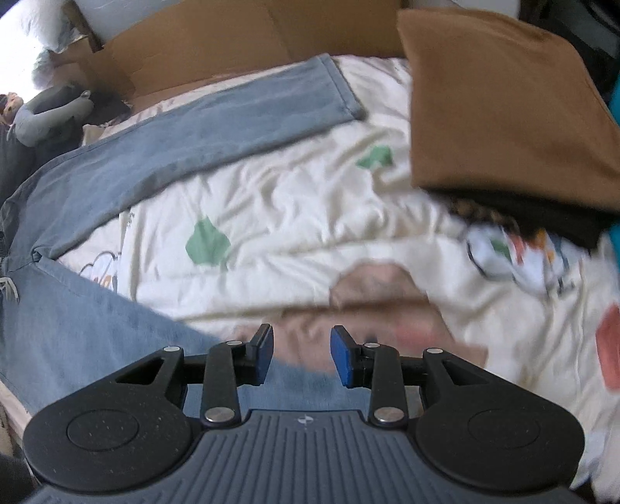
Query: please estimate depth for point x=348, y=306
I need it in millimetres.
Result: Close to 230 mm.
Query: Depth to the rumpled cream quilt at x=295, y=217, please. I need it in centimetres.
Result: 29.3 cm from the camera.
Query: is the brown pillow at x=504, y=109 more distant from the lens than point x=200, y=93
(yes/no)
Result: No.
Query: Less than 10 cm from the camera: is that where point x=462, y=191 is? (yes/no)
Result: No.
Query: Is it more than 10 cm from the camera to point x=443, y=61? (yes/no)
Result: Yes.
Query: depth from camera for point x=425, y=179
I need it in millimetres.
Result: Maybe 232 mm.
